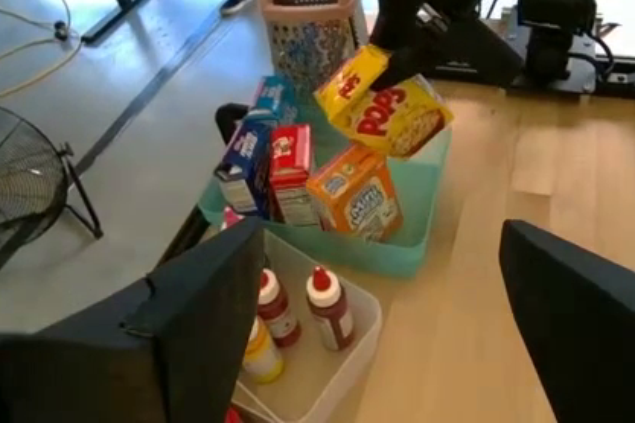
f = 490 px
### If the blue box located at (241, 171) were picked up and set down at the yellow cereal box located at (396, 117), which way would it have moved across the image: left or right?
right

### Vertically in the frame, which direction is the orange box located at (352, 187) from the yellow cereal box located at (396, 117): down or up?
down

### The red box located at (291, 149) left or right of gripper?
left

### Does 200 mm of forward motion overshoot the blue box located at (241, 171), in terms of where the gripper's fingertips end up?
No

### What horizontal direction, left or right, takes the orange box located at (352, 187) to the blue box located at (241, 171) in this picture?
left

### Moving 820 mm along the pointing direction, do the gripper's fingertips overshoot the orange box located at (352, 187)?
Yes

